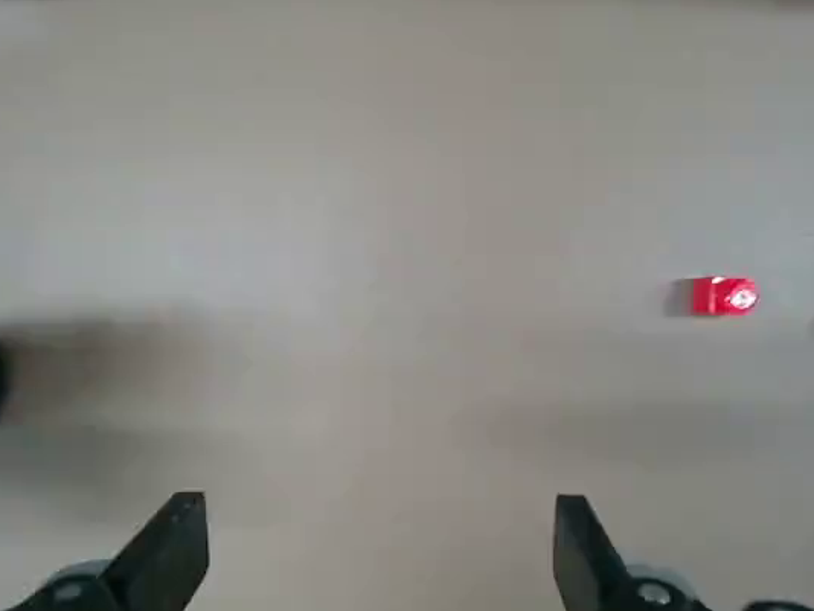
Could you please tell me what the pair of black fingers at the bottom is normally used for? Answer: They are normally used for grasping and holding objects.
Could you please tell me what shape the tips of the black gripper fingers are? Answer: They are wedge-shaped, with a slanted edge and a blunt tip.
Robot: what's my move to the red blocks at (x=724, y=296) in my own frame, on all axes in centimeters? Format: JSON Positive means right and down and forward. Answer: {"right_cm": 26.1, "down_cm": -2.0, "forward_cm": 34.7}
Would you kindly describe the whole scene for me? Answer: The view looks onto a plain, pale greyish-beige surface that is mostly empty, with a small, shiny red object toward the right. Two black gripper fingers reach in from the bottom corners, and there is a dark shape with a blurry shadow at the left edge.
